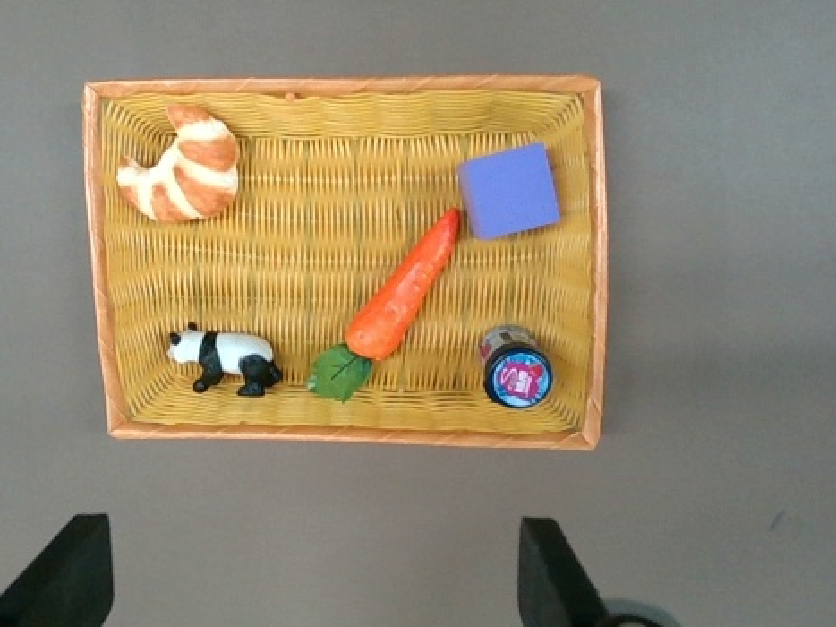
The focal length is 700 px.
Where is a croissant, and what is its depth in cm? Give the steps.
Pixel: (192, 185)
Edge pixels: (146, 215), (225, 124)
Size in the image = sqrt((225 - 146)^2 + (215 - 124)^2) = 121 px
Physical size ≈ 9.7 cm
Distance from the camera = focal length * physical size / size in the image = 700 * 9.7 / 121 = 56.1 cm
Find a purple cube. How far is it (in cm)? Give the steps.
Pixel: (509, 188)
Edge pixels: (464, 203), (553, 181)
Size in the image = sqrt((553 - 464)^2 + (203 - 181)^2) = 92 px
Physical size ≈ 6.7 cm
Distance from the camera = focal length * physical size / size in the image = 700 * 6.7 / 92 = 51.0 cm
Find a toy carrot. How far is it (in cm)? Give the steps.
Pixel: (375, 334)
Edge pixels: (322, 394), (456, 238)
Size in the image = sqrt((456 - 322)^2 + (394 - 238)^2) = 206 px
Physical size ≈ 16.8 cm
Distance from the camera = focal length * physical size / size in the image = 700 * 16.8 / 206 = 57.1 cm
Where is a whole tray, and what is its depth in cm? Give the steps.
Pixel: (349, 162)
Edge pixels: (92, 262), (605, 262)
Size in the image = 605 - 92 = 513 px
Physical size ≈ 39.9 cm
Distance from the camera = focal length * physical size / size in the image = 700 * 39.9 / 513 = 54.4 cm
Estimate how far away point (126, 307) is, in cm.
57.8
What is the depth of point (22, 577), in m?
0.12
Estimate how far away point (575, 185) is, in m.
0.53
